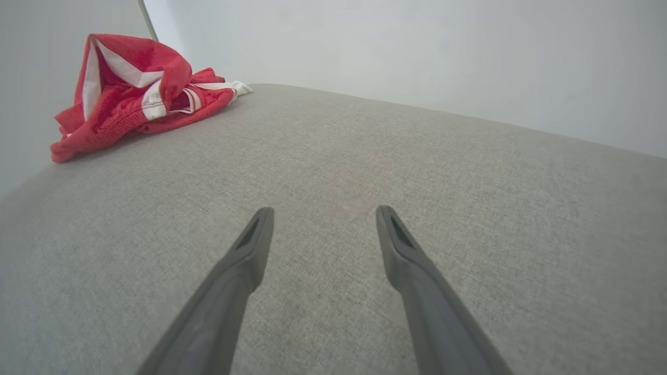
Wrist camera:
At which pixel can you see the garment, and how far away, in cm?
<131, 88>, 33.9 centimetres
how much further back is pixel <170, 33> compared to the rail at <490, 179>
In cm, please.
This image doesn't seem to have a rail in it.
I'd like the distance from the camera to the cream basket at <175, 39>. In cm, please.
I can't tell, because I don't see any cream basket.
